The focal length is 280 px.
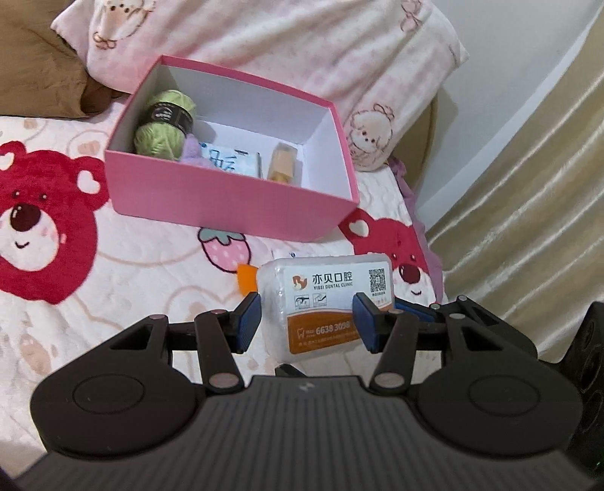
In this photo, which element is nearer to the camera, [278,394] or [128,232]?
[278,394]

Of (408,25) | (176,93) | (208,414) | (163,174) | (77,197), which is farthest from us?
(408,25)

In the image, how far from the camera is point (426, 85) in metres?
0.441

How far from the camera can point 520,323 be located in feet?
1.796

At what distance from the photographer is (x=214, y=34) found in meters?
0.320

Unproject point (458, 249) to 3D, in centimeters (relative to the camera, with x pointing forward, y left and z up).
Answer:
(72.8, -44.5, -4.9)

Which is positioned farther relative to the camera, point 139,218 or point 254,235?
point 254,235

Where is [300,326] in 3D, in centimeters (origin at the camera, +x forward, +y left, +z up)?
(14.3, 0.2, -4.9)

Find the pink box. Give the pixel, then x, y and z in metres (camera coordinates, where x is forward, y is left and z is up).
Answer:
[234, 204], at (0.300, 0.076, 0.030)

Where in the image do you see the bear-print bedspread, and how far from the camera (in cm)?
(113, 272), 25.2 cm

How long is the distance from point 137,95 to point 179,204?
14.8 centimetres

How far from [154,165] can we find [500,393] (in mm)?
278

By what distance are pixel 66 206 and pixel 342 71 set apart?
447mm

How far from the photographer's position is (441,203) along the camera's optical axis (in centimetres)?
98.1

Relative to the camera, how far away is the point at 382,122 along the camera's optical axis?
47.2 centimetres

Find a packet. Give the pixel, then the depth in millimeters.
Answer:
(230,161), 384 millimeters

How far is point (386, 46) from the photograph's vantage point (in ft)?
1.242

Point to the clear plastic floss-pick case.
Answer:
(325, 302)

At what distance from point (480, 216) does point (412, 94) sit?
1.328 ft

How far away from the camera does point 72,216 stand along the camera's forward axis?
251 mm

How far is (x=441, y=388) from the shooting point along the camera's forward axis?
0.052 meters
